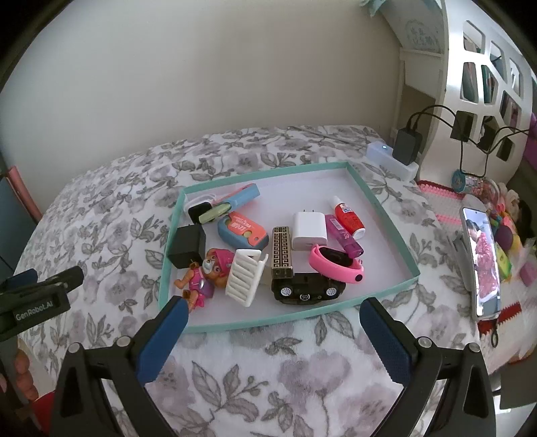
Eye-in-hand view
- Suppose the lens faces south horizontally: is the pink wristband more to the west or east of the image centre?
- west
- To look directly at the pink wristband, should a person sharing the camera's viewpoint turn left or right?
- right
